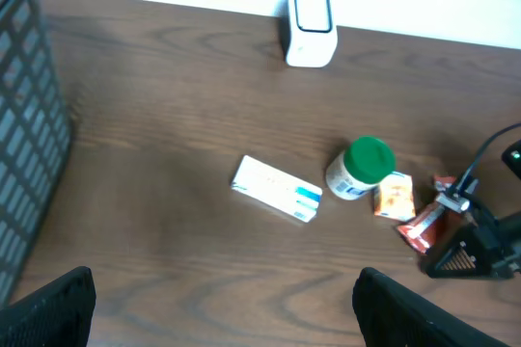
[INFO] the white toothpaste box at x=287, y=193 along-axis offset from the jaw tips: 31.8cm
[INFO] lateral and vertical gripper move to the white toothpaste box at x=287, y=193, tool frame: 9.4cm right, 14.9cm down
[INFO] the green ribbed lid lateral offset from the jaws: 20.0cm right
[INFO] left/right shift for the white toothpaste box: 9.4cm right
